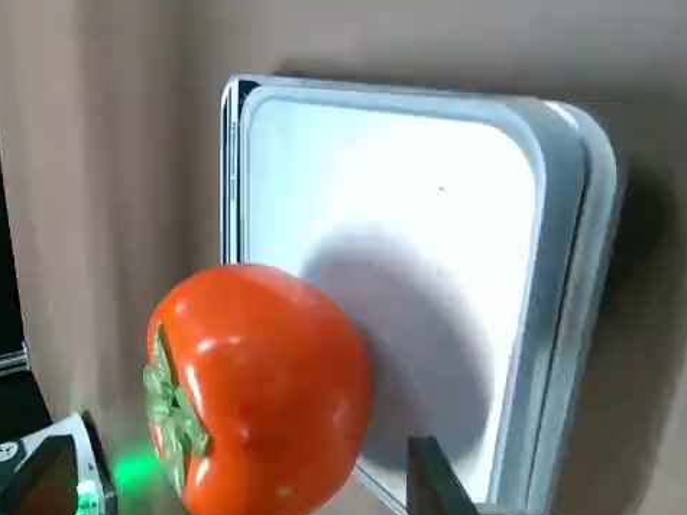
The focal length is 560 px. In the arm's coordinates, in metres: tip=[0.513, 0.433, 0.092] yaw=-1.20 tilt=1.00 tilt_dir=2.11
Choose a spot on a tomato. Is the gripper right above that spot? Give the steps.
Tomato: at (259, 394)
Where the gripper would land: (290, 425)
Offset right in the image ≈ -0.005 m
Offset up in the image ≈ 0.008 m
Image right, in the arm's axes = (cos(yaw), sin(yaw)) = (cos(-1.20), sin(-1.20)) = (0.362, -0.932)
Image up, in the arm's axes = (-sin(yaw), cos(yaw)) = (0.932, 0.362)
Move = offset right × image right + offset up × image up = -0.005 × (0.362, -0.932) + 0.008 × (0.932, 0.362) = (0.006, 0.008) m
New position = tip + move = (0.513, 0.433) + (0.006, 0.008) = (0.519, 0.441) m
Distance to move = √(0.006² + 0.008²) = 0.010 m
Lined up (within 0.02 m)? 0.010 < 0.02, so yes
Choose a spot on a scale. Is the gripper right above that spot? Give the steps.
Scale: at (418, 229)
Where the gripper would land: (290, 425)
Offset right in the image ≈ 0.003 m
Offset up in the image ≈ 0.052 m
Image right, in the arm's axes = (cos(yaw), sin(yaw)) = (cos(-1.20), sin(-1.20)) = (0.362, -0.932)
Image up, in the arm's axes = (-sin(yaw), cos(yaw)) = (0.932, 0.362)
Move = offset right × image right + offset up × image up = 0.003 × (0.362, -0.932) + 0.052 × (0.932, 0.362) = (0.050, 0.016) m
New position = tip + move = (0.513, 0.433) + (0.050, 0.016) = (0.563, 0.449) m
Distance to move = √(0.050² + 0.016²) = 0.052 m
Lined up (within 0.02 m)? 0.052 ≥ 0.02, so no
